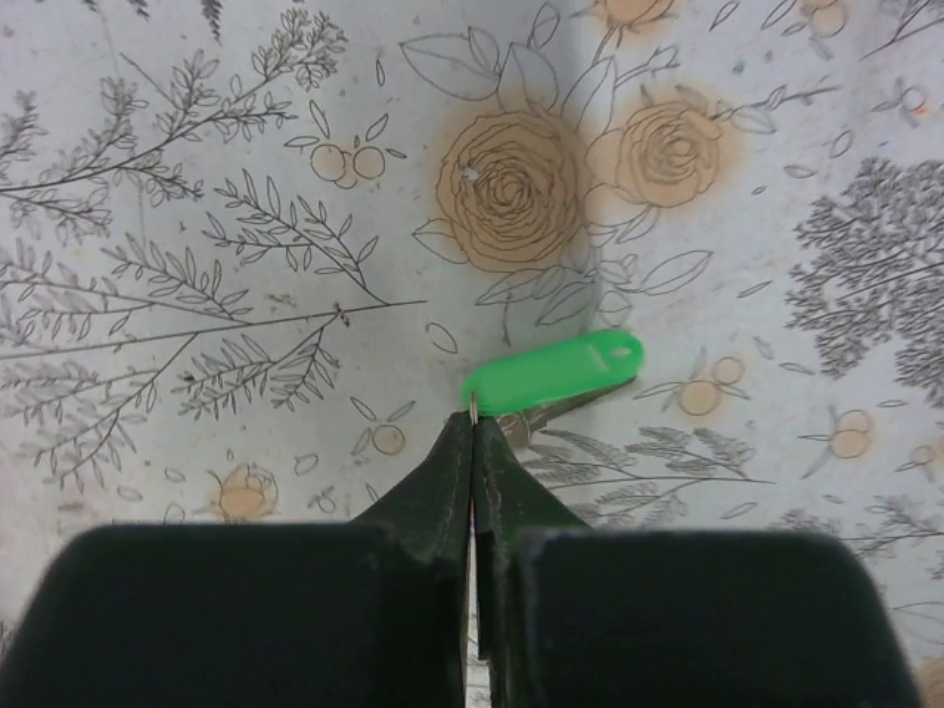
How much length does the green tag have? Report lengths in cm. Roughly is fine. Digits only. 5
Please tell me the depth of the green tag as seen from the camera. Report lengths in cm. Roughly is fine. Digits only. 15
Tell me if the green tag would slide into a 3 centimetres opening without touching the sides. Yes
